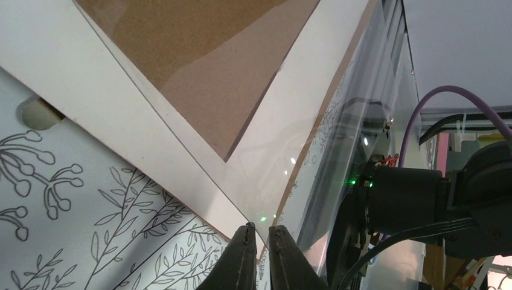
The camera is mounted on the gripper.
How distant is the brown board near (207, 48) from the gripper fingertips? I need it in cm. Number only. 7.8
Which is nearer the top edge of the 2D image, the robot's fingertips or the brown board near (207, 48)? the brown board near (207, 48)
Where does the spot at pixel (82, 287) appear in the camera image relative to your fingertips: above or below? below
